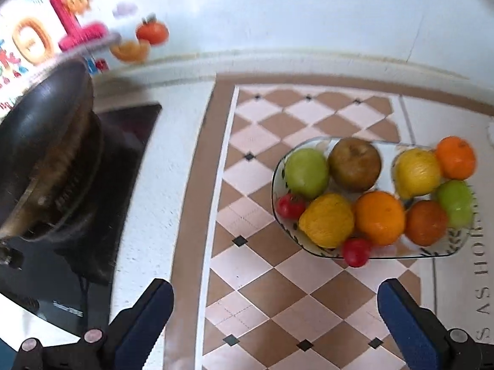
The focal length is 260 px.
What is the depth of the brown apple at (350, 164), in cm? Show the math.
True span ≈ 6.5 cm
Edges: (327, 159), (381, 171)
Span in the image = √((381 − 327)² + (171 − 159)²) = 55 px
Depth = focal length × true span / span in the image = 260 × 6.5 / 55 = 30.7 cm
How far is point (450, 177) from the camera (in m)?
0.28
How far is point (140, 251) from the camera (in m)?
0.32
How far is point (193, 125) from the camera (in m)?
0.39
